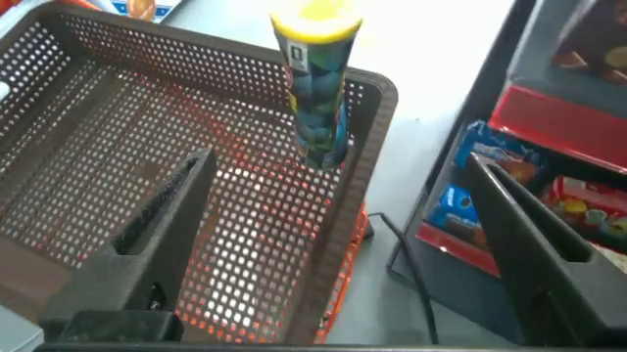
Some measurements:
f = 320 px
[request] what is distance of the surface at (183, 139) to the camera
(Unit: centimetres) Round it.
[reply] roughly 46 cm
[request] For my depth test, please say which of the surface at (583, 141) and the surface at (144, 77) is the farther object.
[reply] the surface at (144, 77)
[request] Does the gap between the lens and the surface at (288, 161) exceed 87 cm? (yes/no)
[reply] no
